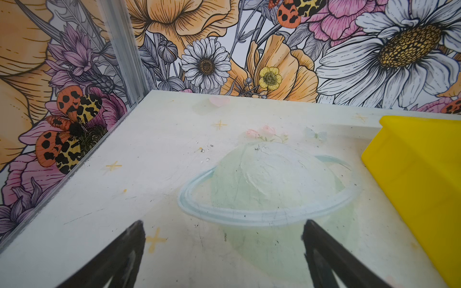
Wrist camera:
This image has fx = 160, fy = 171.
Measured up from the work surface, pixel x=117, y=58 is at 75 mm.
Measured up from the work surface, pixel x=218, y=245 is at 0 mm.
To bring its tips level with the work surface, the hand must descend 101 mm.
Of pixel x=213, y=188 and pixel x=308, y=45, pixel x=308, y=45 is higher.
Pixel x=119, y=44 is 103 mm above the work surface.
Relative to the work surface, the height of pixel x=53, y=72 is 99 mm.
